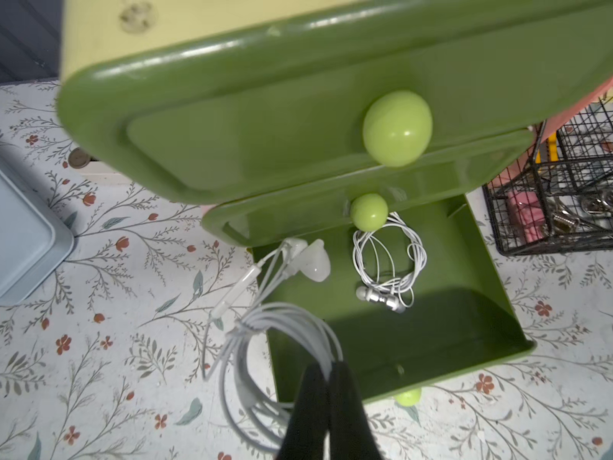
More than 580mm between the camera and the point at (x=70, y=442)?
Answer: nope
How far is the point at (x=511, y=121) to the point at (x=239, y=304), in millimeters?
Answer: 255mm
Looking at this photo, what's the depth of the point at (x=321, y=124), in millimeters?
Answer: 91mm
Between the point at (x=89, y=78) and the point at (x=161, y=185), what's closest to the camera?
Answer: the point at (x=89, y=78)
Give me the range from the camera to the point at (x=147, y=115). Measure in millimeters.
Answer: 75mm
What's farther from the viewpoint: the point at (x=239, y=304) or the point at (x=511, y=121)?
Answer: the point at (x=239, y=304)
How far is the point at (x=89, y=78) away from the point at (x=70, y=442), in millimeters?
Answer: 330mm
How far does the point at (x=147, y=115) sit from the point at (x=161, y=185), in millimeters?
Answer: 33mm
